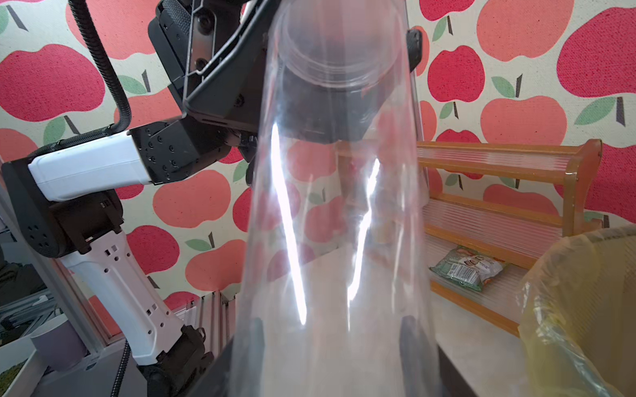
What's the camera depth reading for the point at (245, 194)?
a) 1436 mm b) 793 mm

b

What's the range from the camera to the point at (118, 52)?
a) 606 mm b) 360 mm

a

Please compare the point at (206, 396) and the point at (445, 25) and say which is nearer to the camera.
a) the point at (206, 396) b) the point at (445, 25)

a

